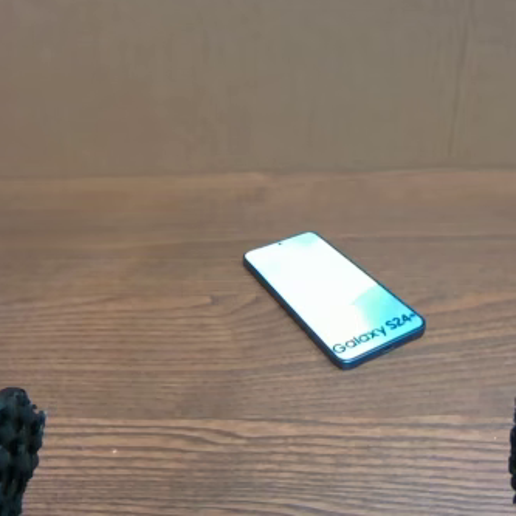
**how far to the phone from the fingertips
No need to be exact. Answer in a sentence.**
The straight-line distance between the gripper tips and the phone is 28 cm.

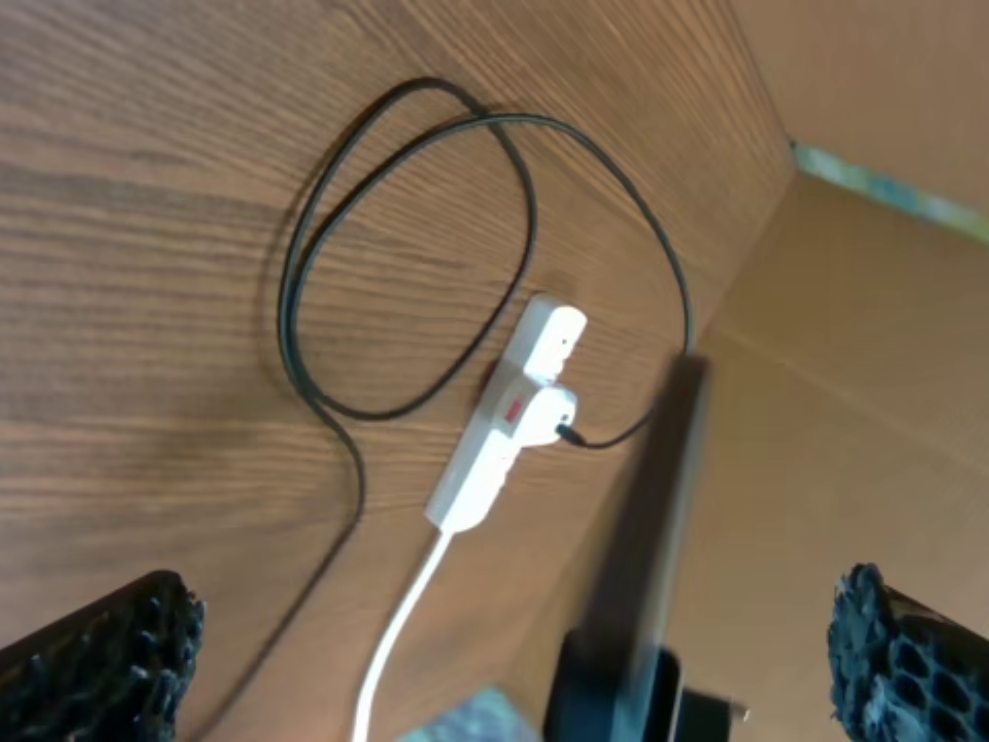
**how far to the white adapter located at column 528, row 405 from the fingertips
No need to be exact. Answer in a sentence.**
The straight-line distance between the gripper tips and the white adapter located at column 528, row 405 is 39 cm.

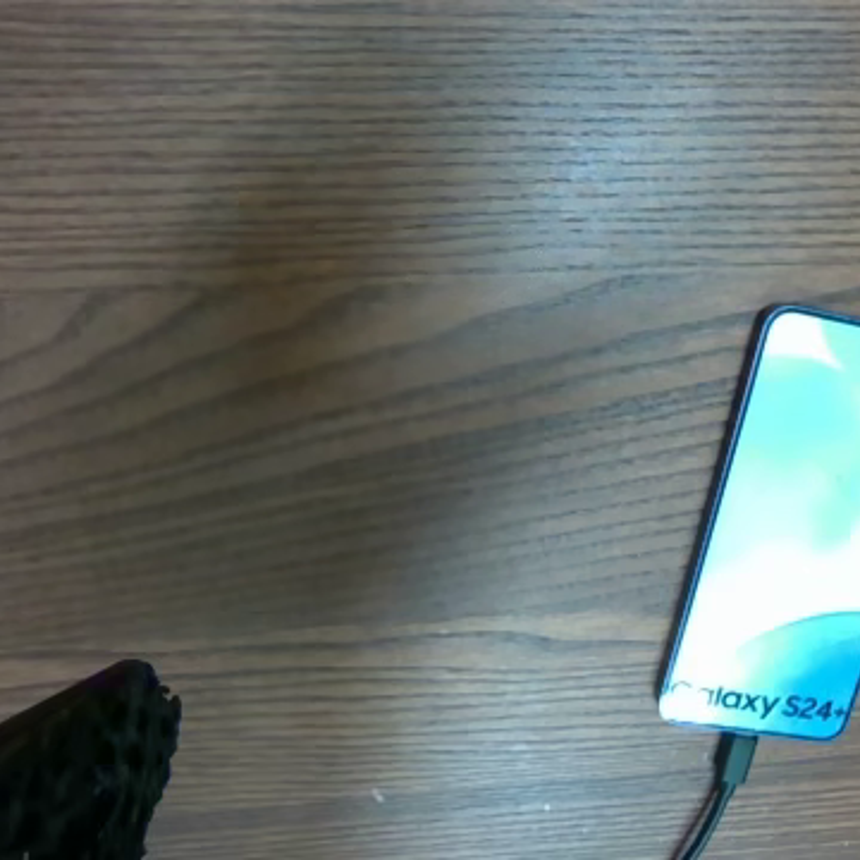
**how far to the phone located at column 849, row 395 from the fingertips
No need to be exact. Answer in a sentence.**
The straight-line distance between the gripper tips and the phone is 20 cm.

